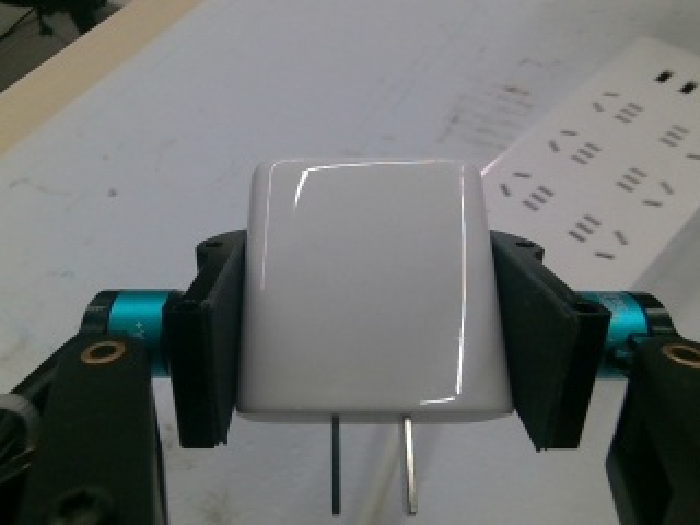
Q: distance between the surface at <250, 392> and the surface at <690, 383>? Use a full sentence. -> The Euclidean distance from the surface at <250, 392> to the surface at <690, 383> measures 2.6 inches.
Need the farther of the power strip near <624, 173> and the surface at <434, 289> from the camera. Use a full sentence. -> Comparing how far the power strip near <624, 173> and the surface at <434, 289> are from the camera, the farther is the power strip near <624, 173>.
How much more remote from the camera is the surface at <108, 152> than the glossy white plug adapter near <368, 289>? Use a full sentence. -> Behind the glossy white plug adapter near <368, 289>, at a greater camera distance, sits the surface at <108, 152>, by 8.5 inches.
